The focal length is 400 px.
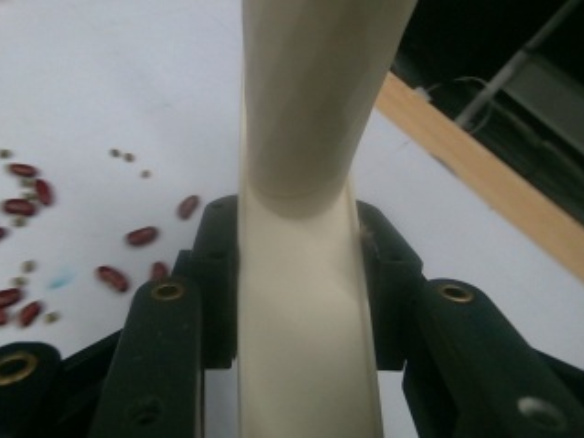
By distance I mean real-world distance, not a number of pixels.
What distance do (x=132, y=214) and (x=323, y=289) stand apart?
6.10 inches

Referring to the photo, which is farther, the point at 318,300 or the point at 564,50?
the point at 564,50

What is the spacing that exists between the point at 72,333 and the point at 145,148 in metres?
0.116

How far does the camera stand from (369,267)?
87 millimetres

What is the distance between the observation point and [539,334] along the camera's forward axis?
261mm

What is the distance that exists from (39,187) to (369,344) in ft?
0.630

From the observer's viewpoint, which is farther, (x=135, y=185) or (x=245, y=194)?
(x=135, y=185)

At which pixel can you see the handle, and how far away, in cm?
(305, 274), 8.6 cm

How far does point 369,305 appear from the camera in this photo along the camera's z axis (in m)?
0.084

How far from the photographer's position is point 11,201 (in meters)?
0.186

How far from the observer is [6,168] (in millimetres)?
196

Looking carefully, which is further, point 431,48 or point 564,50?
point 431,48

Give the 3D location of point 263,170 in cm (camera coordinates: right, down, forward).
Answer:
(-0.7, -1.2, 9.5)

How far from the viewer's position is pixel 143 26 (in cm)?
29.9

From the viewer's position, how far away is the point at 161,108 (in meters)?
0.257

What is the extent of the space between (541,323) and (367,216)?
0.750 ft

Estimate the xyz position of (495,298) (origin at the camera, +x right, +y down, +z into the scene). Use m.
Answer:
(0.130, 0.051, 0.266)

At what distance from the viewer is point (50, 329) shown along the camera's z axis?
0.163 meters
